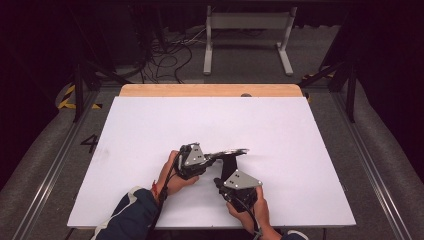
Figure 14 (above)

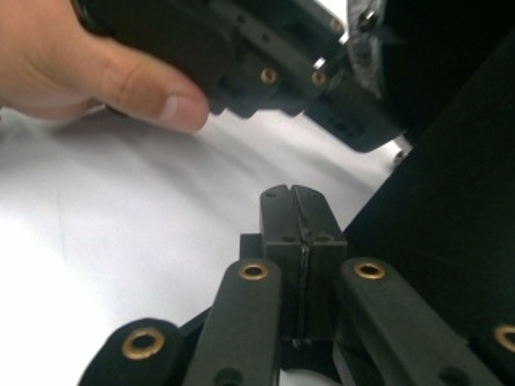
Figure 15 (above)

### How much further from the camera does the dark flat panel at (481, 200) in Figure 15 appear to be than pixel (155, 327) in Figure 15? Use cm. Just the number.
2.0

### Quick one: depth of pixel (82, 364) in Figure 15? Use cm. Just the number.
11.9

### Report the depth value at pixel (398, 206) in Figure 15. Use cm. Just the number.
8.4

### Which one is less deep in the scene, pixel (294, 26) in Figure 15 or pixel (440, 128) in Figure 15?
pixel (440, 128) in Figure 15

